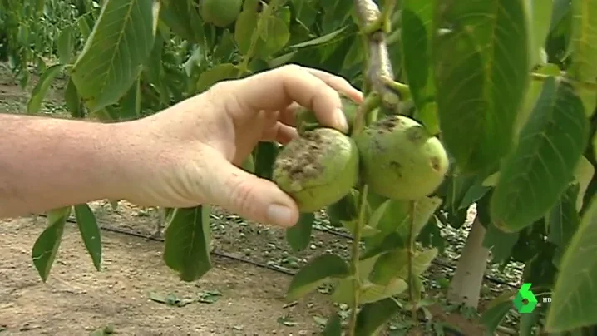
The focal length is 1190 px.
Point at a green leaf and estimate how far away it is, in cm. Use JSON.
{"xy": [540, 159], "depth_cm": 63.1}
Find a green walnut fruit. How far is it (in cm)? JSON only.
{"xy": [401, 158], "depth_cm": 62.0}
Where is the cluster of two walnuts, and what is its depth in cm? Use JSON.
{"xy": [360, 158], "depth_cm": 62.9}
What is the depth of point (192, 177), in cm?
71.8
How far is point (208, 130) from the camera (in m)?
0.735
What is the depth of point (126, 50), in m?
0.825
